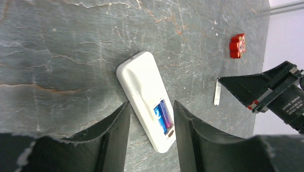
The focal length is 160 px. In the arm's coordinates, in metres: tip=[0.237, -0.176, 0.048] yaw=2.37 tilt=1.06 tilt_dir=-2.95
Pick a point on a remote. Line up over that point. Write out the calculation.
Remote: pixel (140, 80)
Going straight down, the gripper lands at: (138, 103)
Error right in the image ≈ 0.002 m
Error up in the image ≈ 0.023 m
Image right, in the arm's axes = (cos(yaw), sin(yaw)) = (cos(2.37), sin(2.37)) = (-0.717, 0.697)
Image up, in the arm's axes = (-sin(yaw), cos(yaw)) = (-0.697, -0.717)
Move = error right * image right + error up * image up = 0.002 * (-0.717, 0.697) + 0.023 * (-0.697, -0.717) = (-0.017, -0.015) m
Target = tip + move = (0.237, -0.176) + (-0.017, -0.015) = (0.220, -0.191) m
Length of the move = sqrt((-0.017)^2 + (-0.015)^2) = 0.023 m
Lined up already (within 0.02 m)? 0.023 >= 0.02, so no
